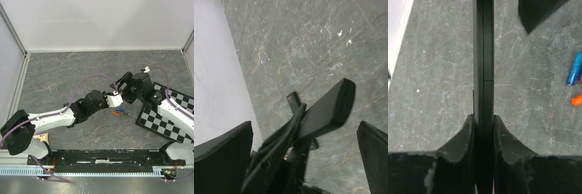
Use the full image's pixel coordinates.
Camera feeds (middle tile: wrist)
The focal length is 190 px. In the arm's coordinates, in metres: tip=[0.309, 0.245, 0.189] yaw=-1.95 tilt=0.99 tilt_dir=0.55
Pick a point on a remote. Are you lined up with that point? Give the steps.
Remote: pixel (327, 110)
Where the gripper would land if lowered vertically: (314, 121)
Offset right in the picture ≈ 0.018 m
Offset up in the picture ≈ 0.017 m
Picture right, in the arm's axes = (cos(yaw), sin(yaw)) = (cos(-1.95), sin(-1.95)) = (-0.370, -0.929)
Picture up, in the arm's axes = (-sin(yaw), cos(yaw)) = (0.929, -0.370)
Move = offset right * picture right + offset up * picture up = 0.018 * (-0.370, -0.929) + 0.017 * (0.929, -0.370) = (0.009, -0.023) m
Target = tip + move = (0.309, 0.245) + (0.009, -0.023) = (0.318, 0.222) m
Distance to move = sqrt(0.009^2 + (-0.023)^2) = 0.025 m
Lined up (within 0.02 m)? 0.025 >= 0.02, so no
